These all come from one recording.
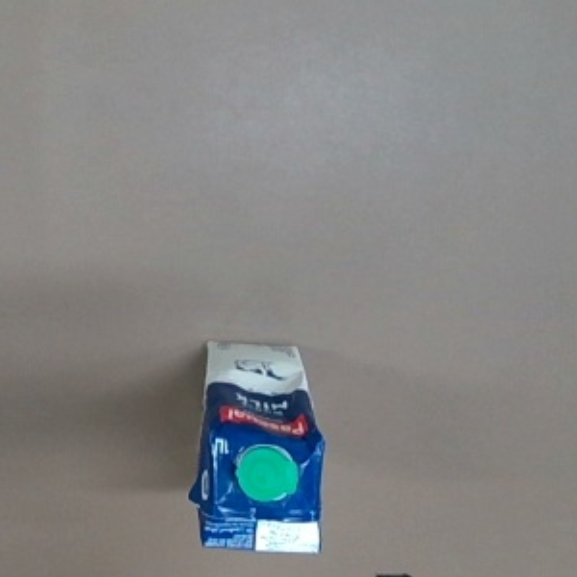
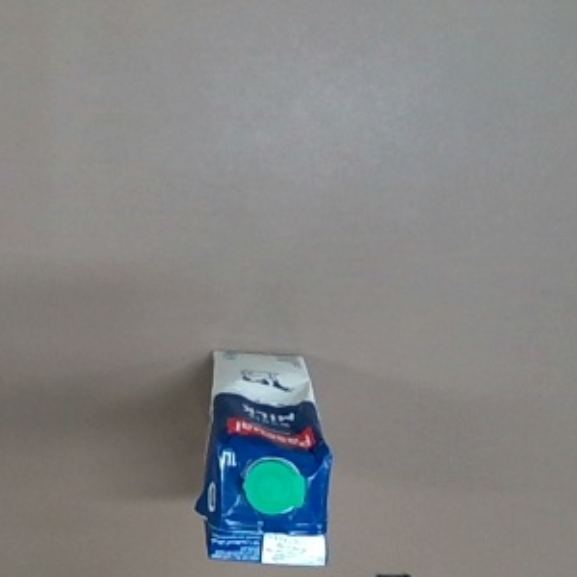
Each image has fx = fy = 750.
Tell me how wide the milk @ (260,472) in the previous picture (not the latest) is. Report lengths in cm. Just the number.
7.3
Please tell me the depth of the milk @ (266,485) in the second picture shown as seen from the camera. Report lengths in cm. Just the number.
42.7
